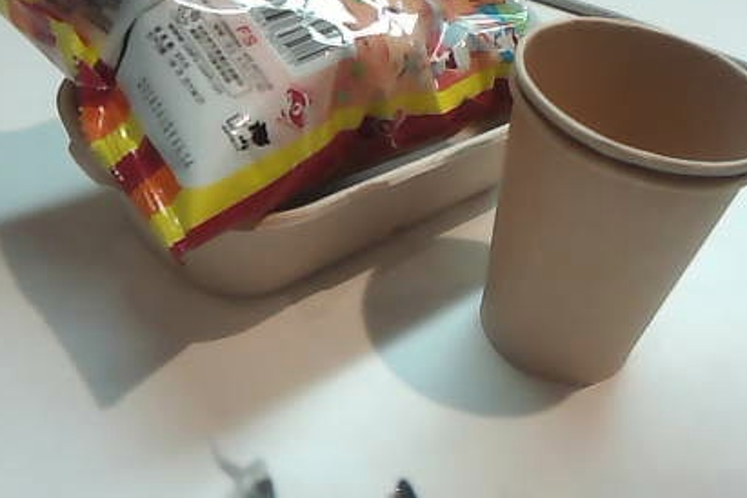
Please work out how wide the cup at (640, 131) is. (Unit: m) Roughly is fine.
0.06
I'm curious how long the cup at (640, 131) is. (Unit: m) Roughly is fine.
0.11
